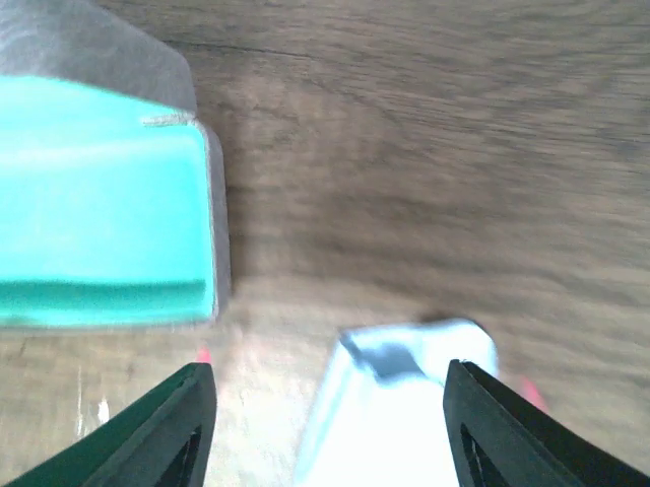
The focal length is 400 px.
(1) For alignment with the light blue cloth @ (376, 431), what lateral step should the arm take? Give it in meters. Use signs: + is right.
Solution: 0.016
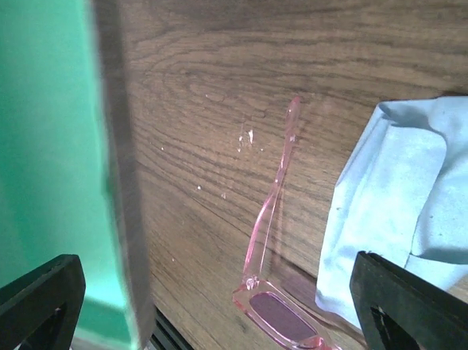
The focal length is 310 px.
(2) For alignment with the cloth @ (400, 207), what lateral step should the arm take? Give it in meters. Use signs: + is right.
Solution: 0.098
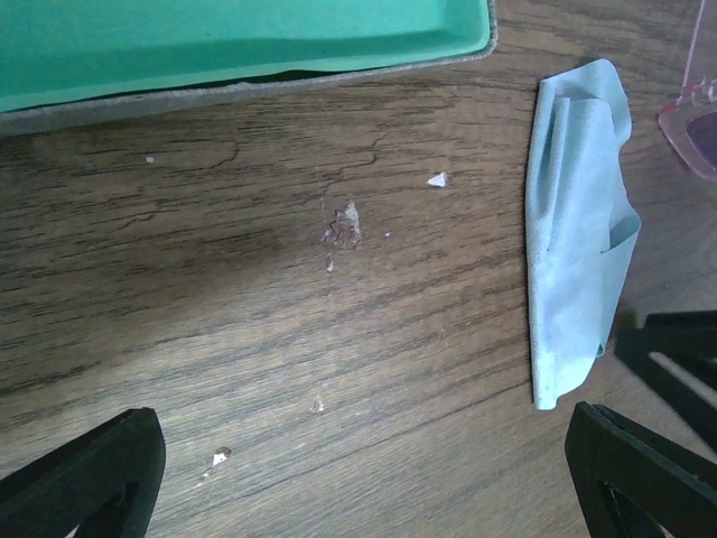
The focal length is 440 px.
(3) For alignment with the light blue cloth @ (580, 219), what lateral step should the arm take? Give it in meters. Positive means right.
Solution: 0.095
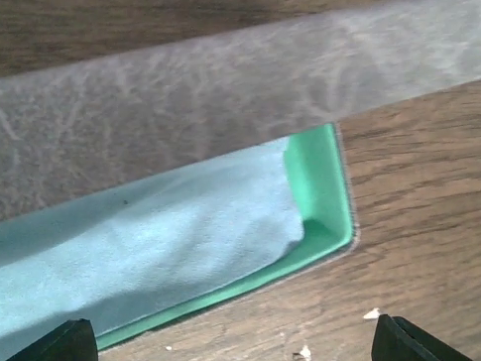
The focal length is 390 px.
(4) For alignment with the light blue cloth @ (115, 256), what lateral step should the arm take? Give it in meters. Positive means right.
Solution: -0.041
